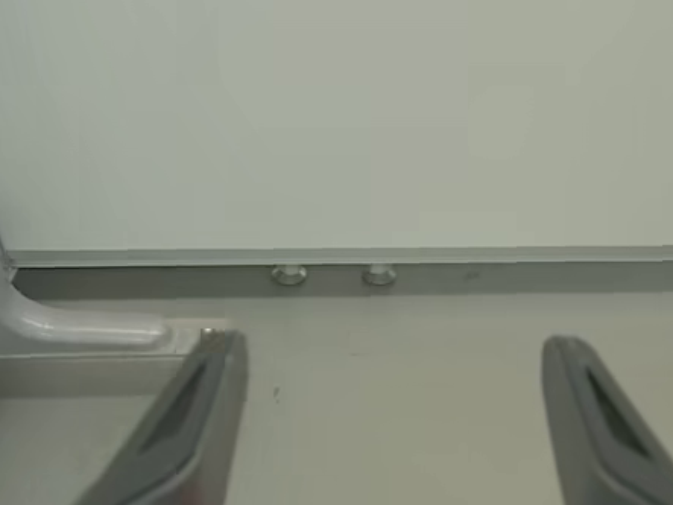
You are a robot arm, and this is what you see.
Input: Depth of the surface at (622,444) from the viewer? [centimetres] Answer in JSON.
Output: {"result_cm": 8.6}
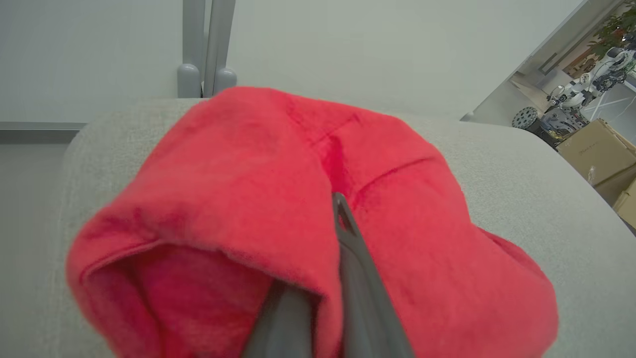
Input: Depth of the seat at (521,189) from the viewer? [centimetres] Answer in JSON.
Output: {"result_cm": 38.4}
